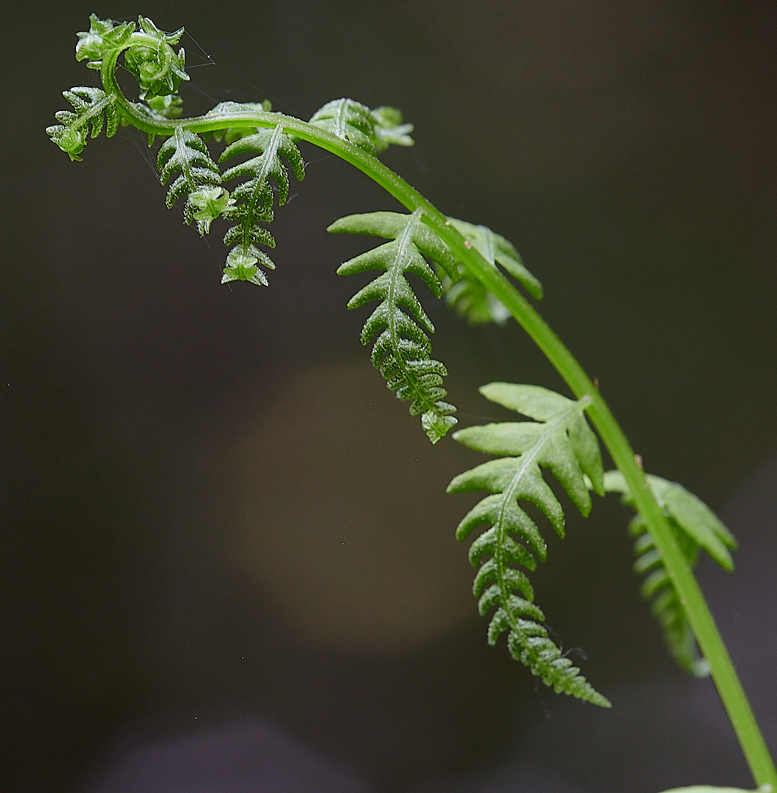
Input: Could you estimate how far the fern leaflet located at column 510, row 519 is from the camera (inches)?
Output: 4.4
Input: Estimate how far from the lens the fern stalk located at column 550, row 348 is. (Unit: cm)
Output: 12.0
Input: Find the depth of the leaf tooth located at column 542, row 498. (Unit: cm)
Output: 11.3
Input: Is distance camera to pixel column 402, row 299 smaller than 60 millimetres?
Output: Nope.
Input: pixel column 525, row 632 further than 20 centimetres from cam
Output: Nope.
